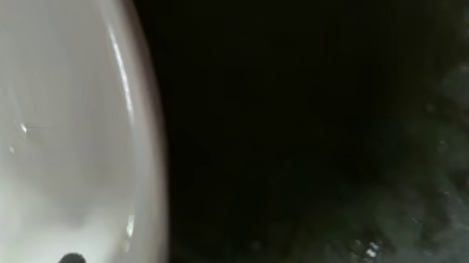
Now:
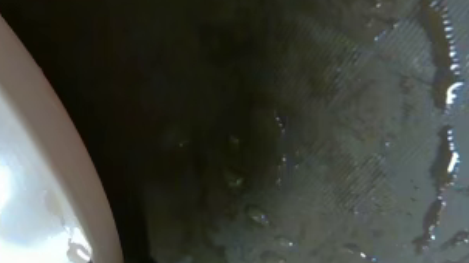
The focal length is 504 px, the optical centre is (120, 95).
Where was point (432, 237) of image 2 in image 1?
out of view
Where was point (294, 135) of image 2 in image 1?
out of view
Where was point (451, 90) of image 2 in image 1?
out of view
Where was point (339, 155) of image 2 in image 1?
out of view
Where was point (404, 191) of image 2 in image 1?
out of view
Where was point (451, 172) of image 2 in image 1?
out of view
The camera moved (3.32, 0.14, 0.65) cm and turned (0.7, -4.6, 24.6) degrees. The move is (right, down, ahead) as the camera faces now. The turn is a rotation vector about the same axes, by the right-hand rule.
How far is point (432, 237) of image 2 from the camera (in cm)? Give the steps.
Same point in image 1: out of view, so can't triangulate
Depth by eye ≈ 7.2 cm
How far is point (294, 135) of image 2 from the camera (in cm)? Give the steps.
Same point in image 1: out of view, so can't triangulate
Depth by eye ≈ 7.3 cm
